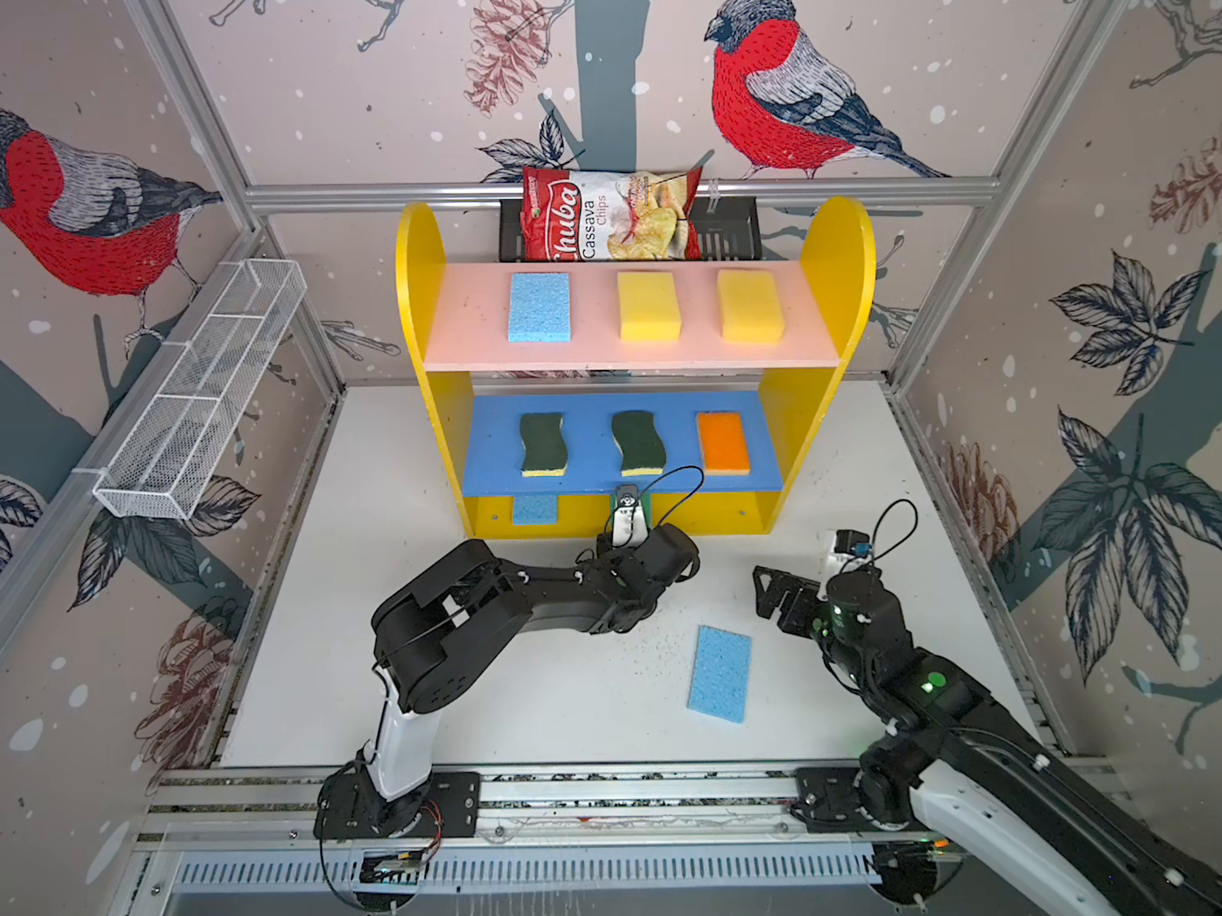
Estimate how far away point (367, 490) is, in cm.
106.5
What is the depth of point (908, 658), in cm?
61.7
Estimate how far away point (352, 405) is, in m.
1.224
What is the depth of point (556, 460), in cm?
90.5
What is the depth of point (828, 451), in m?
1.116
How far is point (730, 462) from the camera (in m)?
0.901
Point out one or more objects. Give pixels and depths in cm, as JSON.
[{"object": "orange sponge", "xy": [724, 438], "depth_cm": 93.3}, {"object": "red cassava chips bag", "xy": [568, 215], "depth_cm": 89.0}, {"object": "yellow shelf with coloured boards", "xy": [550, 391], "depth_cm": 125.5}, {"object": "black wire basket", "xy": [732, 232], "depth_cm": 95.6}]
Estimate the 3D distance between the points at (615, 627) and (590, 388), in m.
0.659
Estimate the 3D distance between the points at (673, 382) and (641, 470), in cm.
42.8
